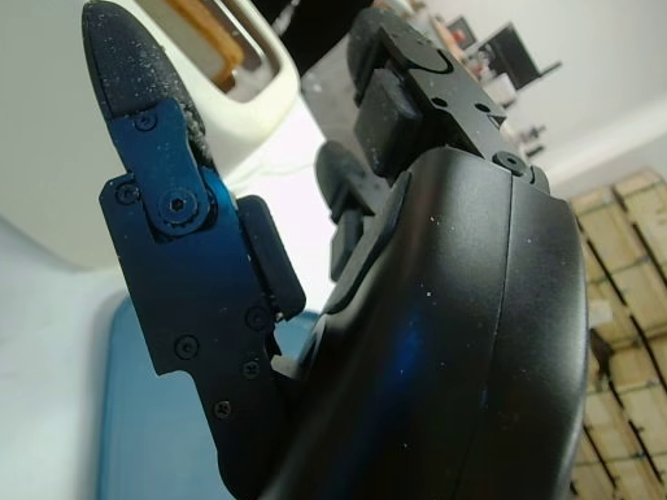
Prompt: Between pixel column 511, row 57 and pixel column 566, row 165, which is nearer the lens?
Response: pixel column 511, row 57

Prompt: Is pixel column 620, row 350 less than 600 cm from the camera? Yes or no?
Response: yes

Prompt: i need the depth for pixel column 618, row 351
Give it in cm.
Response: about 340 cm

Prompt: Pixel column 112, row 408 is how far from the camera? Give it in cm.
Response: about 23 cm

